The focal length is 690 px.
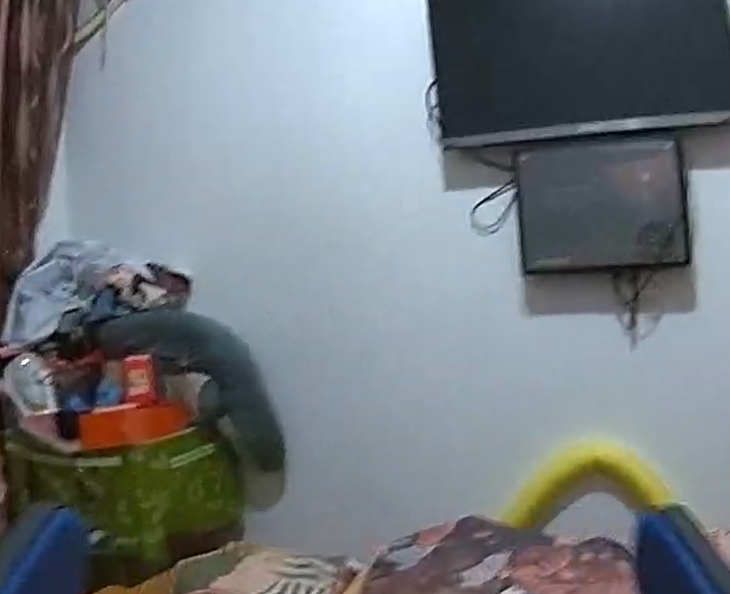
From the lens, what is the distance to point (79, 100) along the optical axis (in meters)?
2.23

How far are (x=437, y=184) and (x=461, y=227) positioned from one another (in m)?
0.13

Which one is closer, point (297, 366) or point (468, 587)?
point (468, 587)

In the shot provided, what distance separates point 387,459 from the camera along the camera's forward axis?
1.79 meters

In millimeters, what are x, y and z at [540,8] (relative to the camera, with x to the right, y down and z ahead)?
(419, -691, 1516)

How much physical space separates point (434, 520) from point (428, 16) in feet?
4.24

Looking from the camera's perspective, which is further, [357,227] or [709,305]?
[357,227]

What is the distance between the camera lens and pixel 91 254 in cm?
200.7

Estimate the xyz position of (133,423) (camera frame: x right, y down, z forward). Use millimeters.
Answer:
(-560, 303, 1591)

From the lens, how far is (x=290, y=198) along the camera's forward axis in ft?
6.18

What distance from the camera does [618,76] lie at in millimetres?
1449

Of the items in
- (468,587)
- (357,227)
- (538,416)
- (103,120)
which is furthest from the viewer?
(103,120)

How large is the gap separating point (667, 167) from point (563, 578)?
96.7 cm

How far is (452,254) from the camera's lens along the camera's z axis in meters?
1.71

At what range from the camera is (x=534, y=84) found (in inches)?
60.30

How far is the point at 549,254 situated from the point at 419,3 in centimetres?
74.7

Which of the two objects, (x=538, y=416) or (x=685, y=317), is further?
(x=538, y=416)

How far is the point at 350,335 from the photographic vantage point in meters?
1.82

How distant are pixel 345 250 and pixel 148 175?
2.427 feet

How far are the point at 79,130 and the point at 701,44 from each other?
1.95 m

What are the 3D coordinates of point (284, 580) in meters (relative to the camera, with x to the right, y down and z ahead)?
(-0.141, 0.498, 1.143)

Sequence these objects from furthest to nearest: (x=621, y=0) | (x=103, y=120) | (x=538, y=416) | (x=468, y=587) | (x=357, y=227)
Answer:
1. (x=103, y=120)
2. (x=357, y=227)
3. (x=538, y=416)
4. (x=621, y=0)
5. (x=468, y=587)

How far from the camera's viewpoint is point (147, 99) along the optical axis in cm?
209.5
